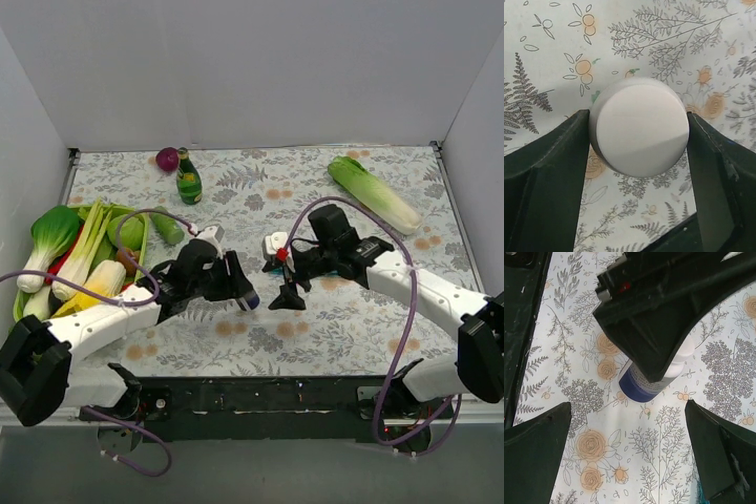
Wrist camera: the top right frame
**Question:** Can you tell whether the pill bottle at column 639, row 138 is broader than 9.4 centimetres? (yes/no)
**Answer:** No.

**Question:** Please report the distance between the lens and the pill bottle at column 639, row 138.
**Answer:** About 11.7 centimetres.

